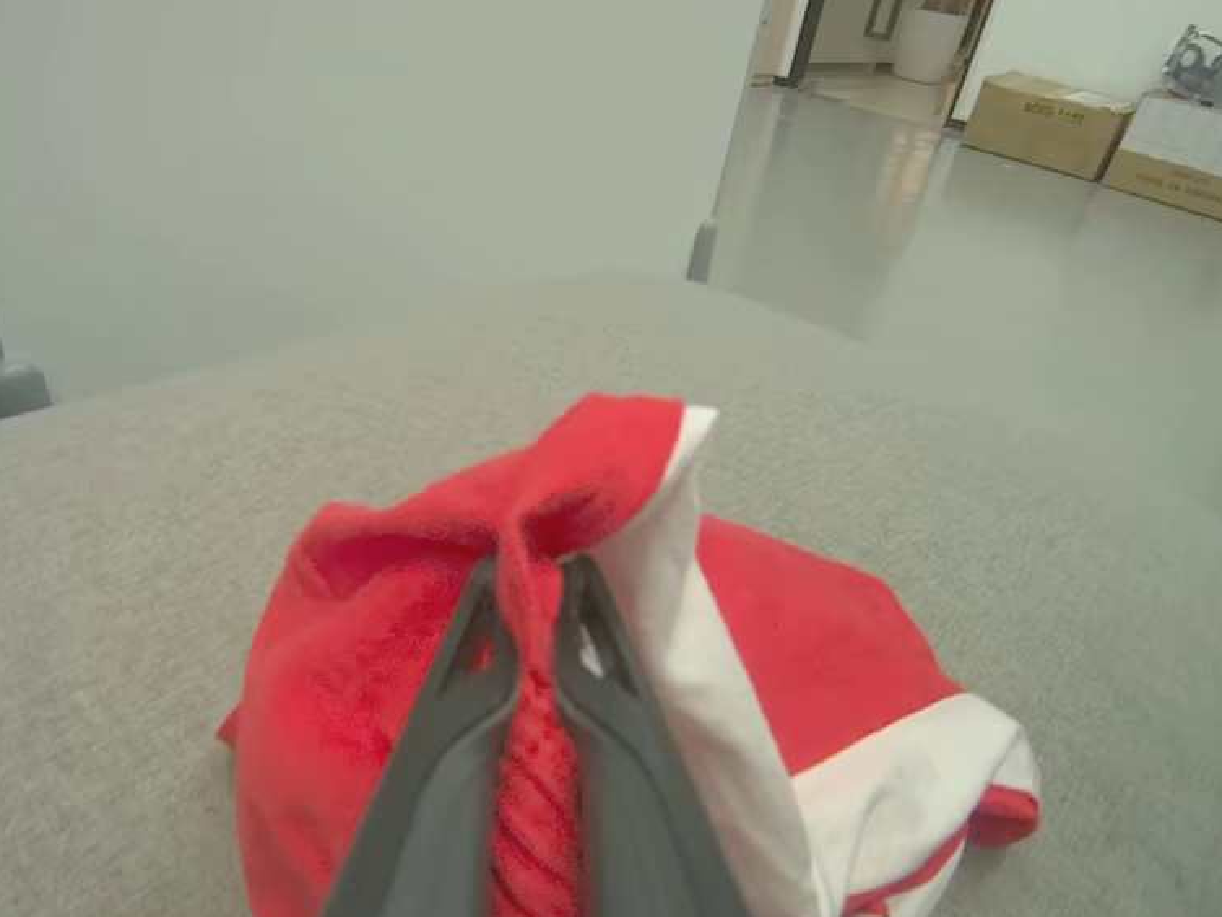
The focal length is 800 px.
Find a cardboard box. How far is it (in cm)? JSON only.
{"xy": [1050, 124], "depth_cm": 299.1}
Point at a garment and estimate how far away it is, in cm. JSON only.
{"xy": [862, 766], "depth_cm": 18.4}
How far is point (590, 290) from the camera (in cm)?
55.5
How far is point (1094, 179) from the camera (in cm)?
298.3
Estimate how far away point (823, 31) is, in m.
4.176
